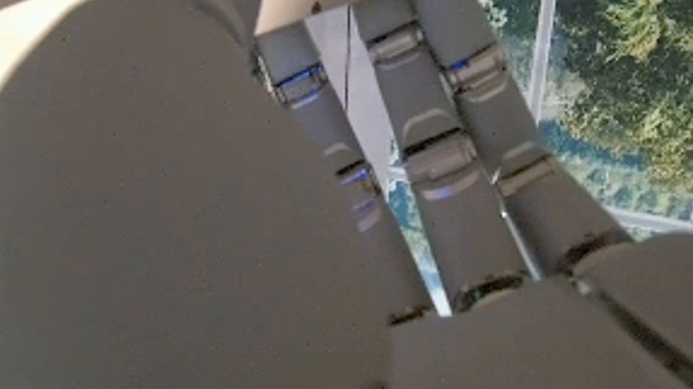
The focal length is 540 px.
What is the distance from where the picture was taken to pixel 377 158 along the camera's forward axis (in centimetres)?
50.1

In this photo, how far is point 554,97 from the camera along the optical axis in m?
0.427

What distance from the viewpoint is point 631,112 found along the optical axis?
1.340 feet

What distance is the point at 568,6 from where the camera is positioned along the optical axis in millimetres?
409

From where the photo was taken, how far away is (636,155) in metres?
0.414

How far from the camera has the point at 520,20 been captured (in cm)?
42.4
